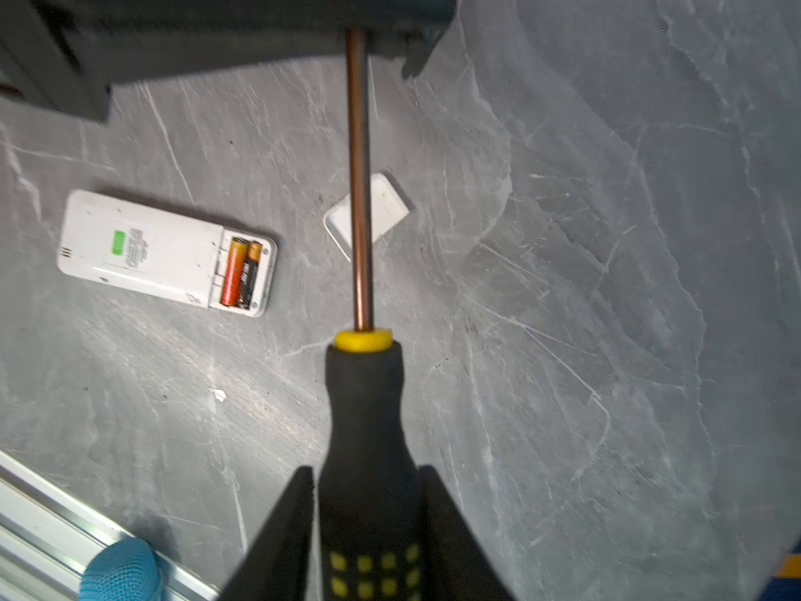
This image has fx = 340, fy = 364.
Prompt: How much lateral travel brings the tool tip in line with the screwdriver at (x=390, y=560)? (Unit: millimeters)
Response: right by 6 mm

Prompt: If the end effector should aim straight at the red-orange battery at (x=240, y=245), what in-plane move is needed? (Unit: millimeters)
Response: left by 83 mm, up by 9 mm

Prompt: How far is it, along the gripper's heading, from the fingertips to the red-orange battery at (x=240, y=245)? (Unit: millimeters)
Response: 162 mm

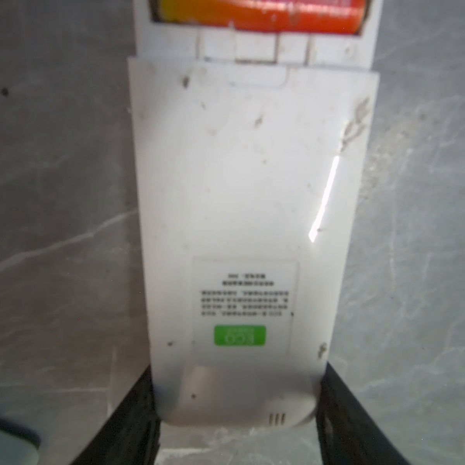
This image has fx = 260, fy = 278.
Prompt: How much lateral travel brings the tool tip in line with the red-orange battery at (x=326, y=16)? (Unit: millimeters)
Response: right by 19 mm

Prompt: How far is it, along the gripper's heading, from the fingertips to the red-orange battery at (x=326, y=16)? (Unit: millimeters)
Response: 5 mm

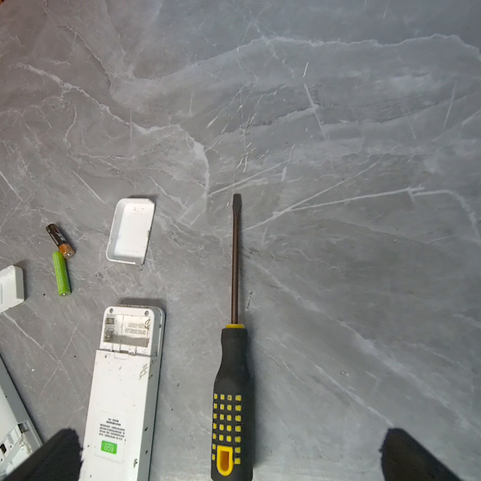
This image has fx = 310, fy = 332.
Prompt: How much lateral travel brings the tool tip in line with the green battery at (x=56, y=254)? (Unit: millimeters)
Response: left by 166 mm

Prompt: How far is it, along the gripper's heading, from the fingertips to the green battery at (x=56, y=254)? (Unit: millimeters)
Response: 219 mm

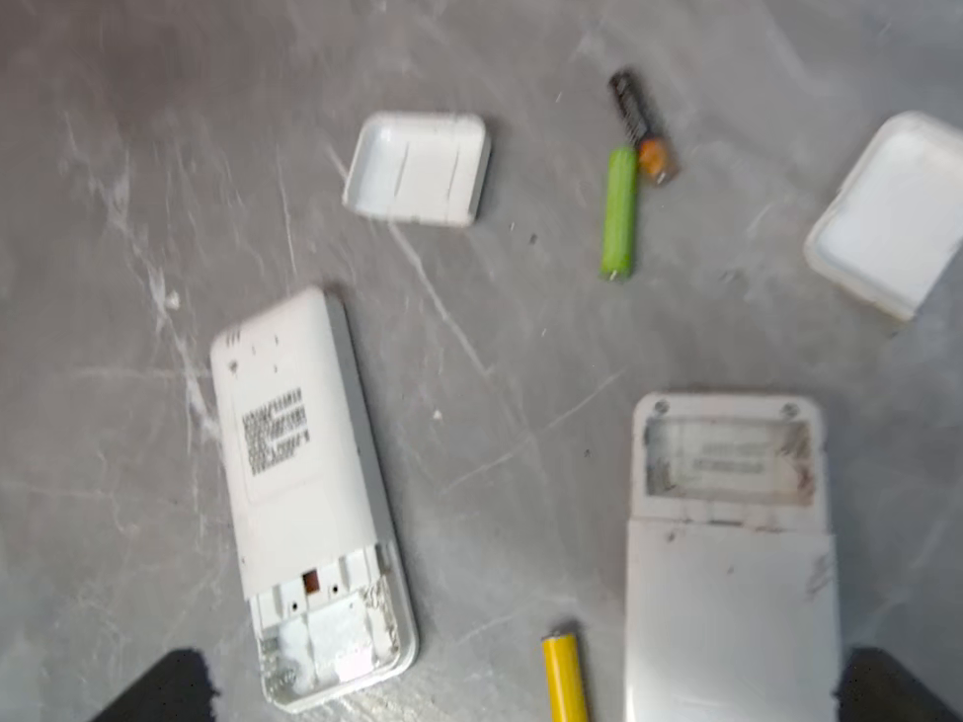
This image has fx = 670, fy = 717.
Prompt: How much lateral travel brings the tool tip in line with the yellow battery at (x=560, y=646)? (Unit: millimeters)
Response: right by 13 mm

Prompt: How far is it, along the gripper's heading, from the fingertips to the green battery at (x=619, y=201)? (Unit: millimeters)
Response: 158 mm

